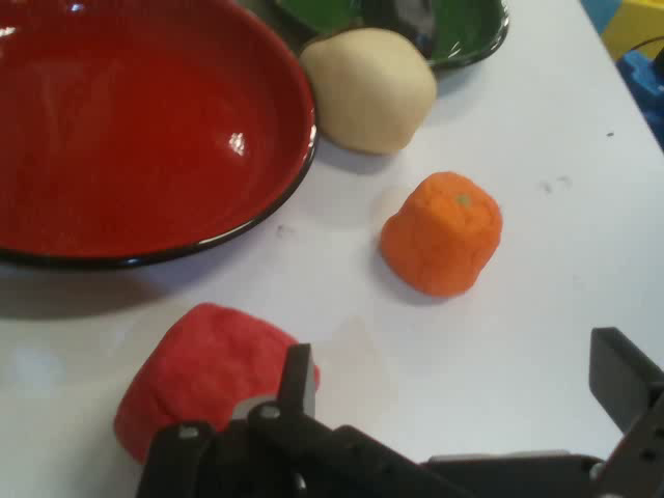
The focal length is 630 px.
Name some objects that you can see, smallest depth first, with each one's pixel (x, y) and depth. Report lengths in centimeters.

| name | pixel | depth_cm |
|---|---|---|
| orange clay lump | [445, 232] | 32.5 |
| red bowl | [133, 132] | 36.4 |
| beige clay ball | [372, 88] | 36.9 |
| green bowl | [469, 31] | 52.4 |
| blue plastic object | [645, 85] | 102.0 |

